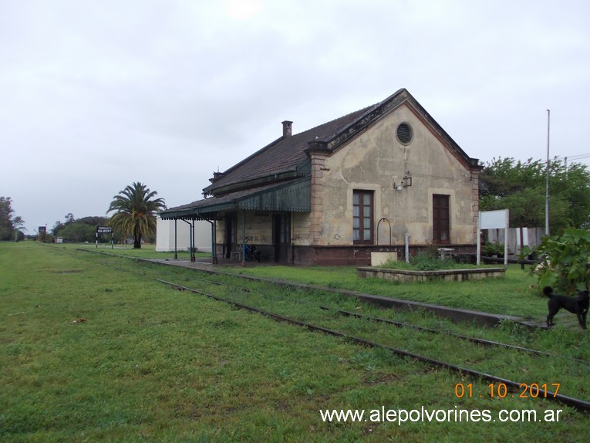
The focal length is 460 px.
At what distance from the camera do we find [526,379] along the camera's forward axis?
501 centimetres

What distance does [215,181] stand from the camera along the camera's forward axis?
31.5 metres

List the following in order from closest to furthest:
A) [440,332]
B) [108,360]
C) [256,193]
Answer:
[108,360], [440,332], [256,193]

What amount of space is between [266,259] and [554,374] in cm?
1802

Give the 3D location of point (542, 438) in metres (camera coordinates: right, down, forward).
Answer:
(1.99, 1.74, 3.71)

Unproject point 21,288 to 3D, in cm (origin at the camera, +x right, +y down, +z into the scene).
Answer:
(-816, 199, 1380)

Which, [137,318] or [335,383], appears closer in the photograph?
[335,383]

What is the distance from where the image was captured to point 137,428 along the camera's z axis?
3.97 meters

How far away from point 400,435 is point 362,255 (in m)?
16.8

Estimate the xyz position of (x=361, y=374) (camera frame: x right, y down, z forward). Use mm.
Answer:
(789, 1822, 5492)

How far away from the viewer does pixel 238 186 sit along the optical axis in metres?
25.5

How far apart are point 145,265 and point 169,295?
1348cm

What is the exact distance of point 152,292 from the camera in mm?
12644

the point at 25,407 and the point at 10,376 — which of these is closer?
the point at 25,407

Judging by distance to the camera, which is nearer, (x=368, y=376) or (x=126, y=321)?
(x=368, y=376)

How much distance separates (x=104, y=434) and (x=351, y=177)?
17.5 metres

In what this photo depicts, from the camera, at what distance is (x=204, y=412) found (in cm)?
437

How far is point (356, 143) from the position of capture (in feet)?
67.5

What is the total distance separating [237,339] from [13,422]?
3.42 metres

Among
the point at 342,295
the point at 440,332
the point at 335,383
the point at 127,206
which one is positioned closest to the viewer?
the point at 335,383

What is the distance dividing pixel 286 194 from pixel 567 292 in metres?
11.9

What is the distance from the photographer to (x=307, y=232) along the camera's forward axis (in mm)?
19656

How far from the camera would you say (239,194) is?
21.6 meters
